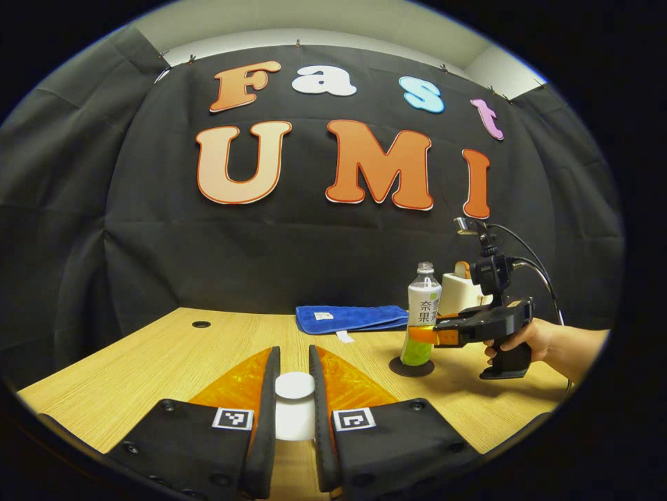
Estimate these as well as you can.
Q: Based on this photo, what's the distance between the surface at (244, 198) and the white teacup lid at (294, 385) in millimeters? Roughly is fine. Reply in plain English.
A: A string stretched from the surface at (244, 198) to the white teacup lid at (294, 385) would measure 640 mm.
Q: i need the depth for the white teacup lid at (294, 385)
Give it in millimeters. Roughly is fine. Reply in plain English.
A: The depth of the white teacup lid at (294, 385) is 97 mm.
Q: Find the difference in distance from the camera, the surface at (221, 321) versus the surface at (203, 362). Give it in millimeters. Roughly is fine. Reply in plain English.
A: How much farther the surface at (221, 321) is than the surface at (203, 362) from the camera: 243 mm.
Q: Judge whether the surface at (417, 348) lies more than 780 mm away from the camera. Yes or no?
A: No.
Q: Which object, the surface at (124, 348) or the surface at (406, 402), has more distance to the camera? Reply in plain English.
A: Checking the surface at (124, 348) against the surface at (406, 402), the farther from the camera turns out to be the surface at (124, 348).
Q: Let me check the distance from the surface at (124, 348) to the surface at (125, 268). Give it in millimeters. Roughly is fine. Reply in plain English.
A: The estimated distance from the surface at (125, 268) to the surface at (124, 348) is 377 mm.
